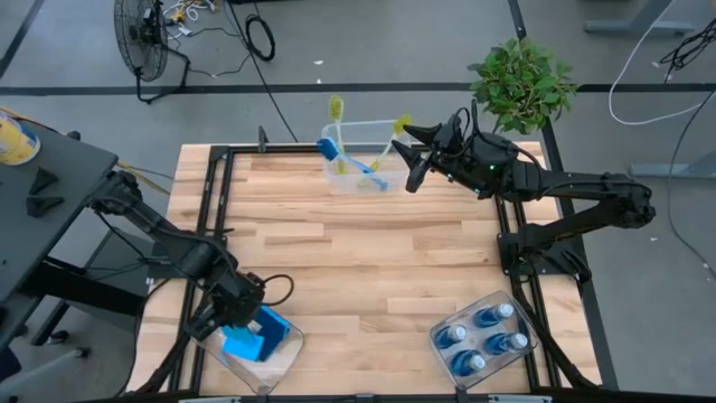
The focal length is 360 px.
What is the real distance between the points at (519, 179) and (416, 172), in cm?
18.8
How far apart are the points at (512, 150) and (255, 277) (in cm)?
59.6
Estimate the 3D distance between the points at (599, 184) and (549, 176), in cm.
8.6
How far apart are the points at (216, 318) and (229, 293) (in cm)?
13.0
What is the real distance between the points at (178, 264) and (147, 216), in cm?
11.1
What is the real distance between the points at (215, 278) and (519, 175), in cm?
59.0
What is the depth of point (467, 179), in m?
0.67
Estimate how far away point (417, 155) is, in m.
0.68
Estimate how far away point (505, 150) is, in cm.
59.7
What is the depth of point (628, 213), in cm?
66.4
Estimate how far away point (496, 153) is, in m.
0.59
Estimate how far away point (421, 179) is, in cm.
66.9
